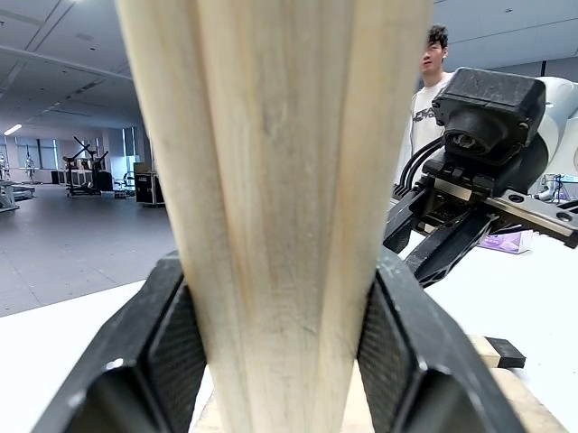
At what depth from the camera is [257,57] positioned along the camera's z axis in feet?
0.14

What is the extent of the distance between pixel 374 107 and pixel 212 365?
0.08 m

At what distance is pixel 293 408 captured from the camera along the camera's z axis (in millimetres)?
85

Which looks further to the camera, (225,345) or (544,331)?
(544,331)

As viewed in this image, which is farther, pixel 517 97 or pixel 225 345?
pixel 517 97

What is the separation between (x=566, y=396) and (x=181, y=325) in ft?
1.16

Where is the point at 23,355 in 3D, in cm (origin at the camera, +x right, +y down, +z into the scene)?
(-25.5, 12.1, 26.0)

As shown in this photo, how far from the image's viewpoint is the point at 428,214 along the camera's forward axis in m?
0.17

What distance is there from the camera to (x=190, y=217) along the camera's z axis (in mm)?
57

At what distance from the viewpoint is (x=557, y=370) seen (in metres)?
0.28

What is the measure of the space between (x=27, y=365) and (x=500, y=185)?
15.76 inches

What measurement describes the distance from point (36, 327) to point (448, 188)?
425 millimetres

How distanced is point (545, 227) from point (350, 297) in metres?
0.14

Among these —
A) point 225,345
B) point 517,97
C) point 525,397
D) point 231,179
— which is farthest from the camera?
point 525,397

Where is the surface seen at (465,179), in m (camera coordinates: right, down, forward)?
(0.100, -0.029, 0.154)

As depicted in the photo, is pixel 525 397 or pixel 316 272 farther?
pixel 525 397

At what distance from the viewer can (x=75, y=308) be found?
352 mm

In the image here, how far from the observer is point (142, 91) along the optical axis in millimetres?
48

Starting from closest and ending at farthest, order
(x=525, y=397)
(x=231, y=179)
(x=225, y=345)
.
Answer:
(x=231, y=179)
(x=225, y=345)
(x=525, y=397)

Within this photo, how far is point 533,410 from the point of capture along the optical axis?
0.22 meters

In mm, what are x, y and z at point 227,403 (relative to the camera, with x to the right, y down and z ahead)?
(-19, 54, 85)

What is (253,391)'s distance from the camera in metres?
0.08
